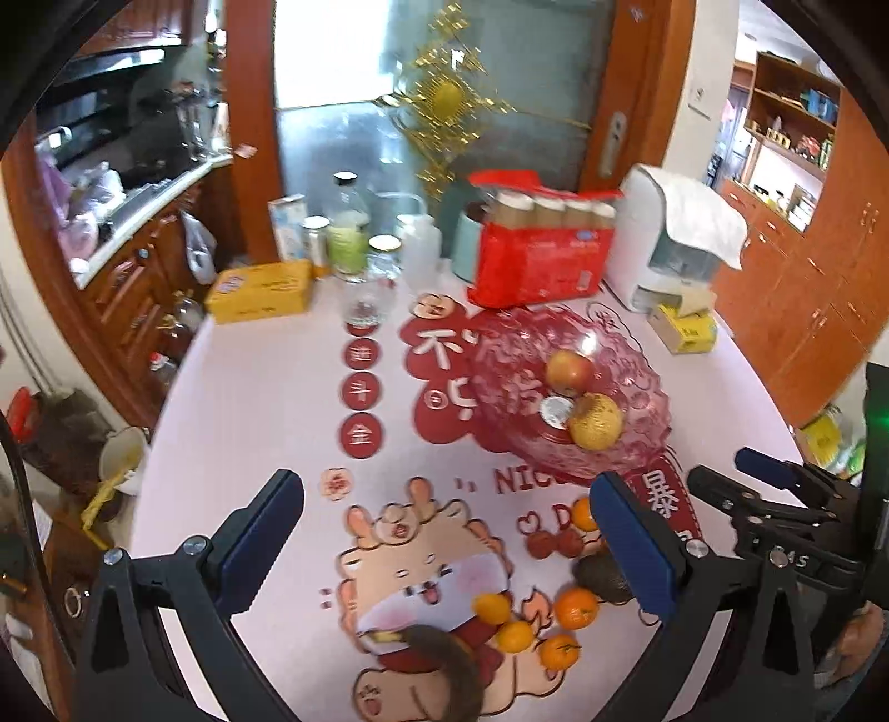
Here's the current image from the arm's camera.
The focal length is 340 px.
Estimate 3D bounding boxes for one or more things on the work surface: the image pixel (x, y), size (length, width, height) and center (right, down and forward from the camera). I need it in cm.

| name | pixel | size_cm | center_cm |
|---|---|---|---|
| orange tangerine | [577, 608] | [4.4, 3.7, 3.7] | [12.6, 24.0, 25.0] |

